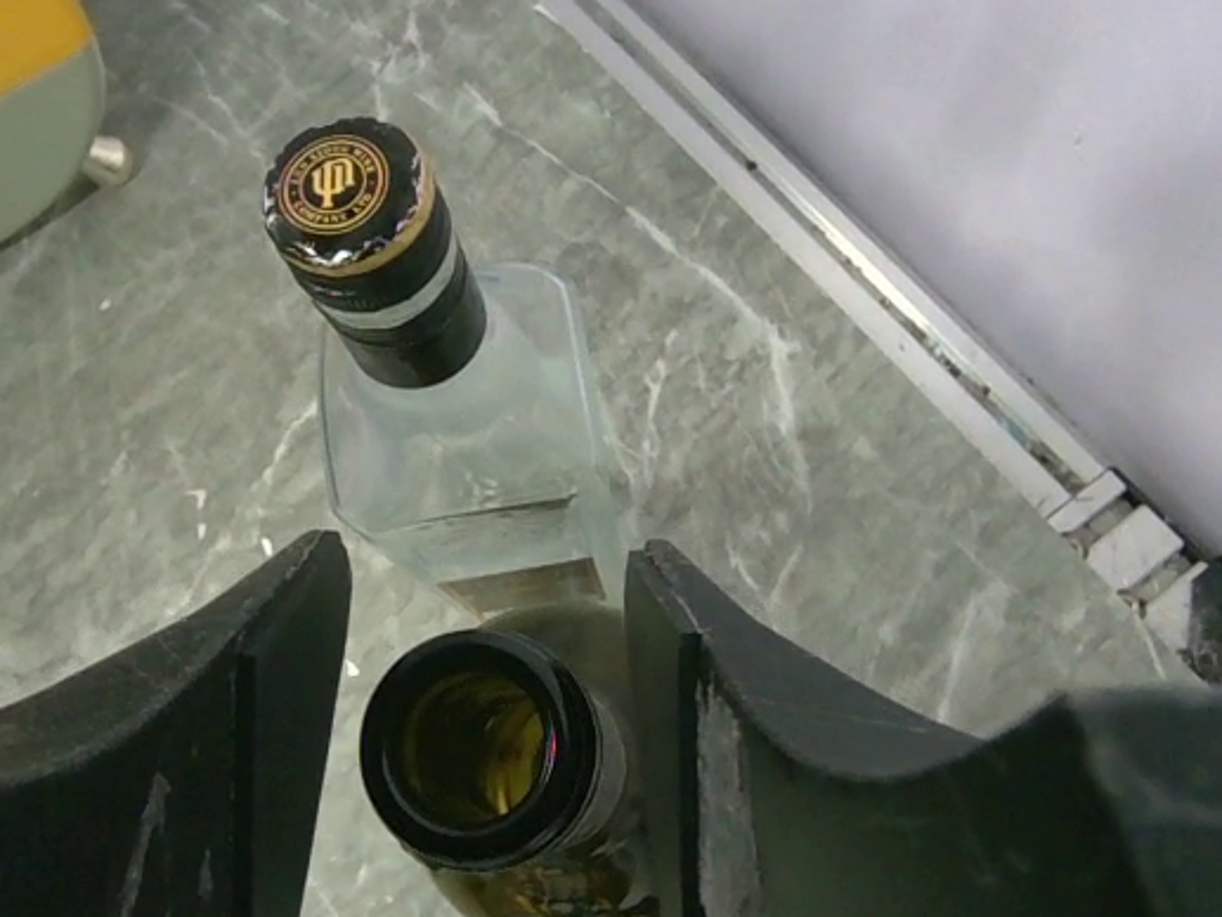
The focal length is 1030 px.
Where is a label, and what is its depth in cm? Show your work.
Position in the image: (336, 171)
Edges: (294, 224), (372, 146)
Size in pixels = sqrt((372 - 294)^2 + (224 - 146)^2) = 110 px
Actual size ≈ 1.8 cm
Depth = focal length * actual size / size in pixels = 1030 * 1.8 / 110 = 16.9 cm
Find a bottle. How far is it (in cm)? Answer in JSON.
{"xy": [476, 483], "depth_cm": 23.5}
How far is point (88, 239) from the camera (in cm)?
50.9
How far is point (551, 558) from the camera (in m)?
0.267
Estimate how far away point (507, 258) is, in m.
0.474
